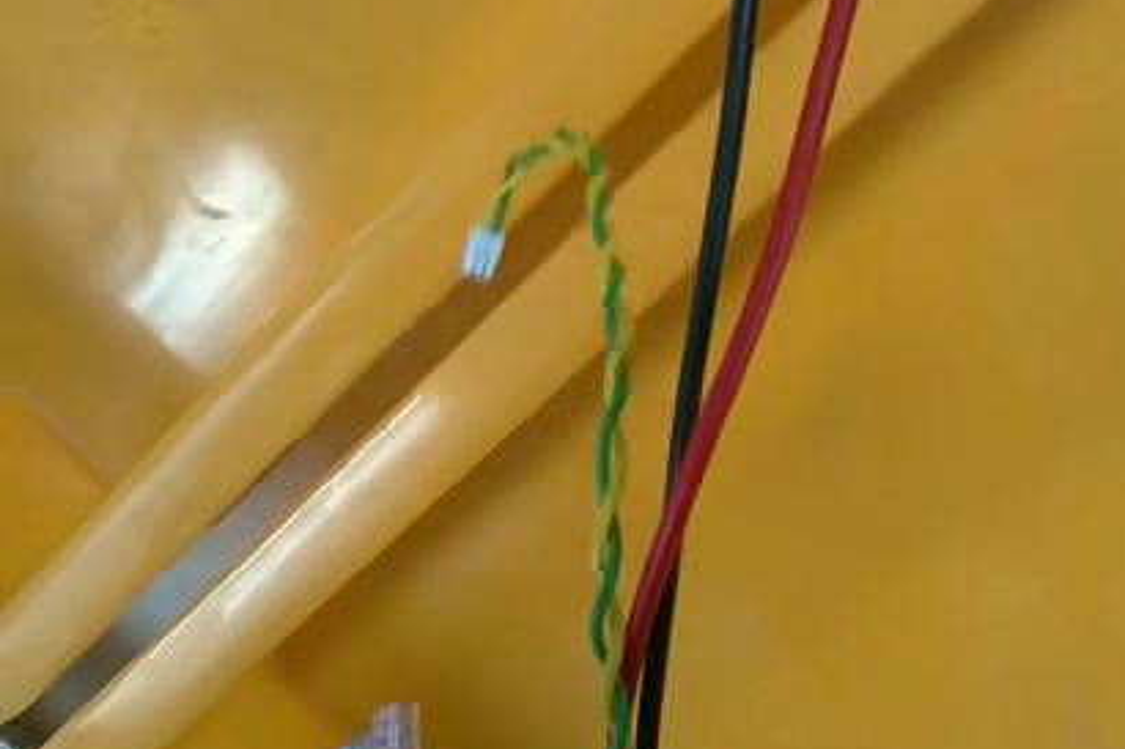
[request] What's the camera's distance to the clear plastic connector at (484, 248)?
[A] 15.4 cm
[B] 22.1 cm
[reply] A
